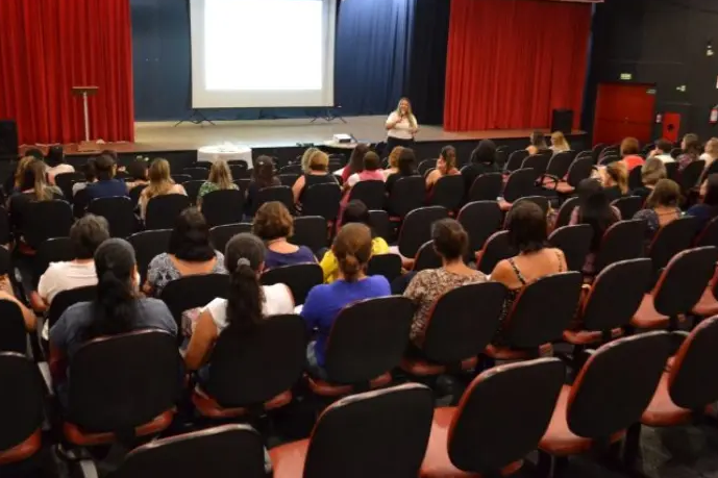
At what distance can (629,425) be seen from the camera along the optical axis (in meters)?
2.79

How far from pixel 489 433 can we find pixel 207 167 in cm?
645

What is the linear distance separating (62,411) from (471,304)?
1.84m

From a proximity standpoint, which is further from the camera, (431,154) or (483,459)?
(431,154)

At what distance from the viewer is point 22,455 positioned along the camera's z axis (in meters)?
2.56

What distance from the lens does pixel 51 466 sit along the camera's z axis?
3054 millimetres

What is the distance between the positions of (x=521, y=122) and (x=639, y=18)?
9.79 feet

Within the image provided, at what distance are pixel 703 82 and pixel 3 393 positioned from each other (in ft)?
42.7

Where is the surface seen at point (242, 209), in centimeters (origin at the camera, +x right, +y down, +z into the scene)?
(-104, -26, 602)

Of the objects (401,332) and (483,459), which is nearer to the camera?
(483,459)

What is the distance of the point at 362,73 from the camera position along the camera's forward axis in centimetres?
1626

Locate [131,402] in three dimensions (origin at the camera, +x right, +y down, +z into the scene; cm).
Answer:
(-89, 64, 264)

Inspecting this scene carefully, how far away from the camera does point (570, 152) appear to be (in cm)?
882

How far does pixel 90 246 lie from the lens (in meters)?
3.39

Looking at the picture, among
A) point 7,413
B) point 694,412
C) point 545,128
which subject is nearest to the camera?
point 7,413

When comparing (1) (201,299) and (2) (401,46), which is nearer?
(1) (201,299)

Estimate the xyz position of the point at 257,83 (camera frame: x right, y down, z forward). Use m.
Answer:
(-1.97, -3.03, 13.13)

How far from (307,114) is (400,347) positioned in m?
12.3

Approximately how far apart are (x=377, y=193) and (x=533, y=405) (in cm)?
411

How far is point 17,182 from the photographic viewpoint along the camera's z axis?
5.83m

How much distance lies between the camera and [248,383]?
282 cm

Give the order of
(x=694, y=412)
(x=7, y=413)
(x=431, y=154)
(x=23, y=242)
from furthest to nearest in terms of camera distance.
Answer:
1. (x=431, y=154)
2. (x=23, y=242)
3. (x=694, y=412)
4. (x=7, y=413)

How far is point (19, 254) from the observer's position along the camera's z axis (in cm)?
566
